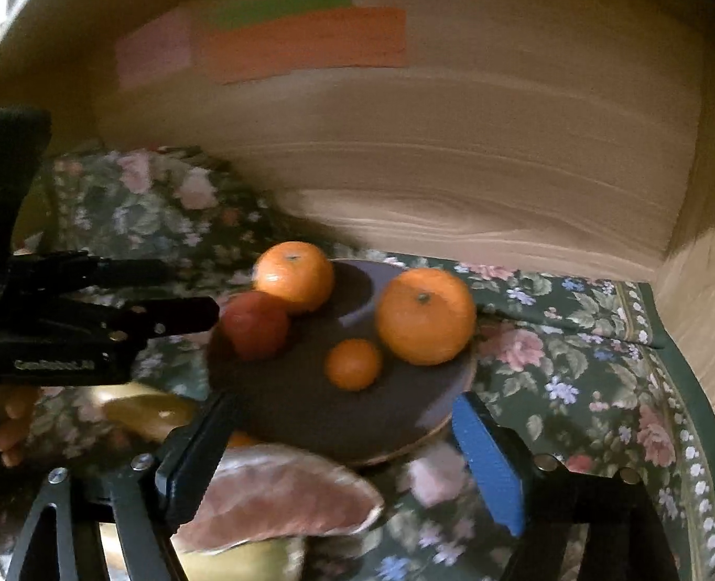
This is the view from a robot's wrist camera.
Of the two, the spot at pixel x=227, y=575 and the spot at pixel x=150, y=72, which one is farther back? Answer: spot at pixel x=150, y=72
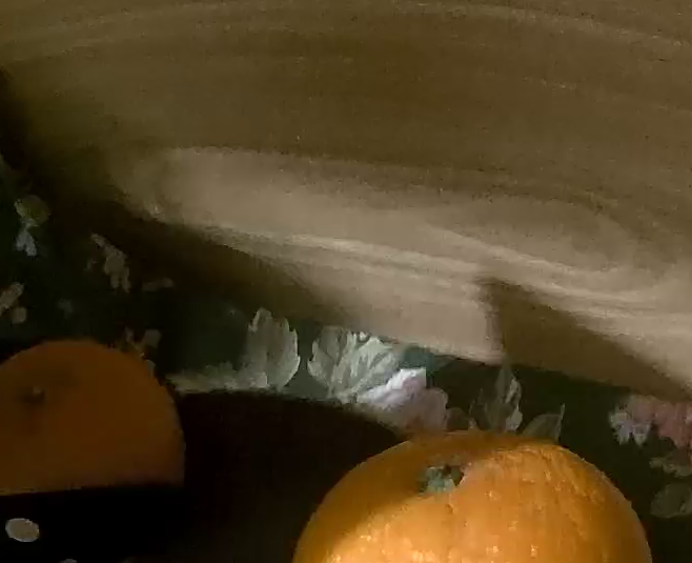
Of the two, the spot at pixel x=491, y=305 and the spot at pixel x=556, y=487, which one is farther back? Answer: spot at pixel x=491, y=305
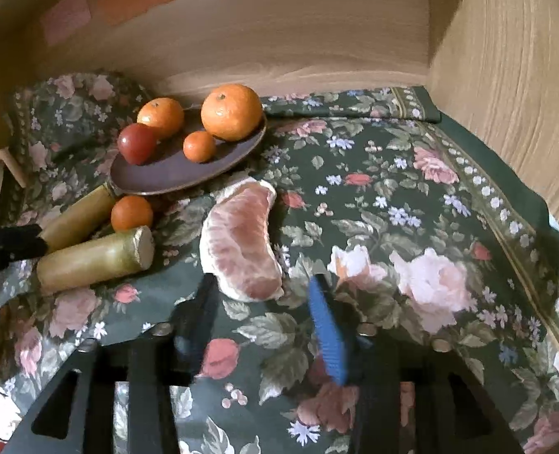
Of the two, the spot at pixel x=415, y=172 and the spot at pixel x=66, y=140, which one is farther back? Answer: spot at pixel x=66, y=140
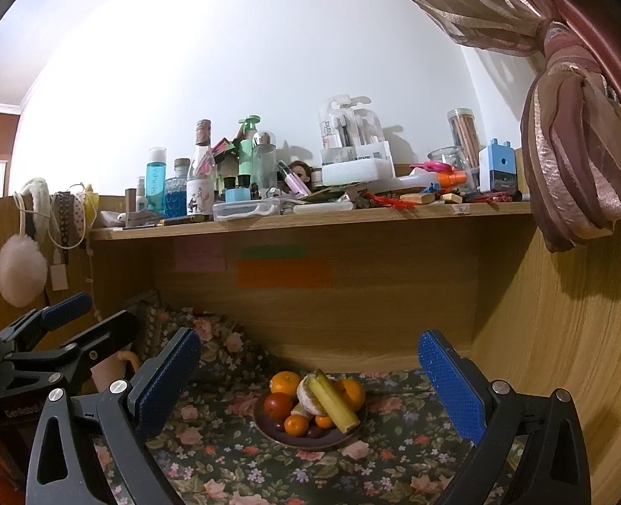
Of the two, the spot at pixel x=227, y=261 and the spot at pixel x=236, y=457, which one is farther back? Answer: spot at pixel x=227, y=261
